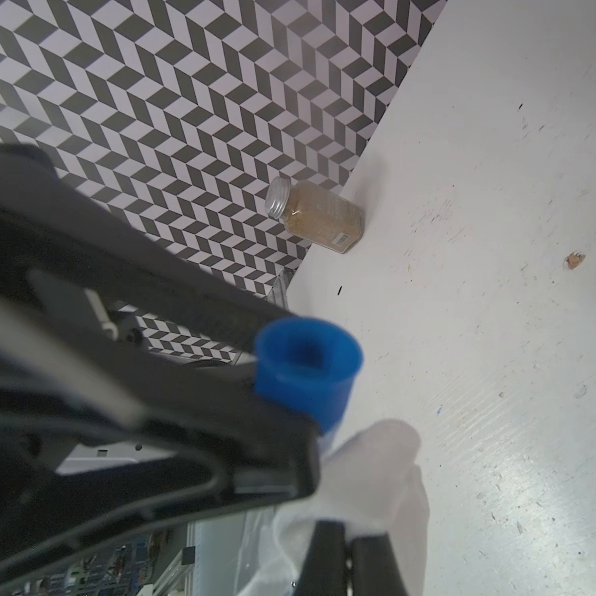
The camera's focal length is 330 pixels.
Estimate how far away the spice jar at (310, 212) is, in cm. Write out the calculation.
Physical span ≈ 12.4 cm
Edge pixels: (267, 192), (361, 236)
Span in pixels = √((361 - 267)² + (236 - 192)²) = 104 px
Distance from the camera = focal length × physical span / span in pixels = 330 × 12.4 / 104 = 39.3 cm
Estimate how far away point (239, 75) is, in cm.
42.1
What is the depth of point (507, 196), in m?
0.259
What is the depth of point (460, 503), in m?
0.233
